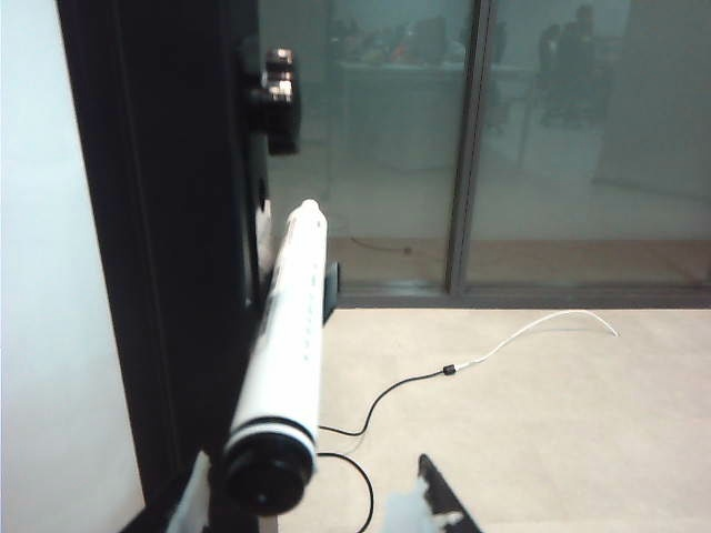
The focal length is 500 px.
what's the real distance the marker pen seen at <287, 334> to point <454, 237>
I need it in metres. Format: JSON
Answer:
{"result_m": 1.7}
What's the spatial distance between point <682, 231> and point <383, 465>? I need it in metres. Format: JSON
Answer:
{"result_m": 1.4}
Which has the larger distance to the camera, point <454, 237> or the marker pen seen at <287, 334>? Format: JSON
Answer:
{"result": "point <454, 237>"}
